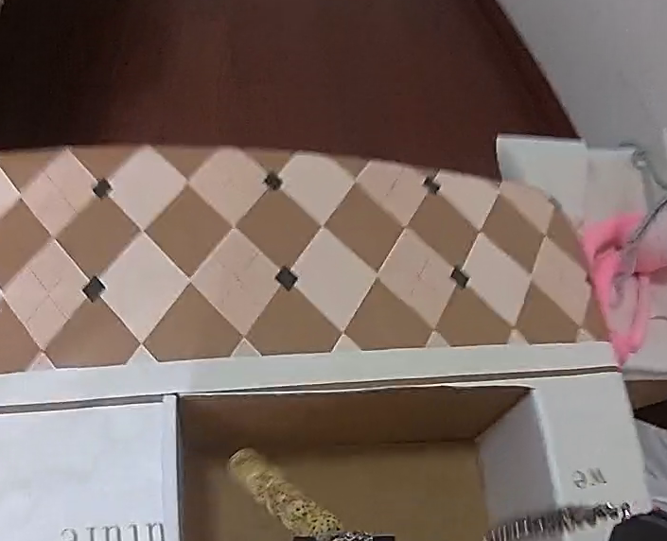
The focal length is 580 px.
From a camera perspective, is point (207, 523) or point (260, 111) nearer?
point (207, 523)

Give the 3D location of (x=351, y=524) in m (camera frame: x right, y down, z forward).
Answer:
(0.010, 0.134, 0.286)

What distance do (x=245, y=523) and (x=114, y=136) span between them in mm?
942

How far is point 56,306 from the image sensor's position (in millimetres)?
329

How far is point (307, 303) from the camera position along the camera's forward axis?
1.197 feet

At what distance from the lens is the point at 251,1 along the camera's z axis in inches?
56.14

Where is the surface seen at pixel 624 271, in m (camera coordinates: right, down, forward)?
(0.433, -0.015, 0.797)

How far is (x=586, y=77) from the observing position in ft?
3.884

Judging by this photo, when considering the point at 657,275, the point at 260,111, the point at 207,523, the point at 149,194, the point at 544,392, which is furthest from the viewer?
the point at 260,111

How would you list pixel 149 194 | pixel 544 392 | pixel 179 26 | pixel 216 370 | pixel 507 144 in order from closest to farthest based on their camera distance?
pixel 216 370 < pixel 544 392 < pixel 149 194 < pixel 507 144 < pixel 179 26

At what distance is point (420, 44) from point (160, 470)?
1402mm

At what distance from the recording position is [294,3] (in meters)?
1.458

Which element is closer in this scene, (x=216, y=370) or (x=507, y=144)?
(x=216, y=370)

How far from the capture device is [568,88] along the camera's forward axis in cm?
125.5

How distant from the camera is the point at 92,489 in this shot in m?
0.271

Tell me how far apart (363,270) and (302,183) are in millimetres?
85

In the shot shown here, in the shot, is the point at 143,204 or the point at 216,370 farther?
the point at 143,204

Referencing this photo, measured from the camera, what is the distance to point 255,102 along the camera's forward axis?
1171mm

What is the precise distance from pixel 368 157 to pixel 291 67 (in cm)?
31.7

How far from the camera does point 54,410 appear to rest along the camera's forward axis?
0.955 ft

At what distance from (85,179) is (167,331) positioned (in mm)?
143

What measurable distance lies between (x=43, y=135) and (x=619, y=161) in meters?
1.055

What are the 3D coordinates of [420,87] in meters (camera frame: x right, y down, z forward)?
(0.201, -0.442, 1.329)
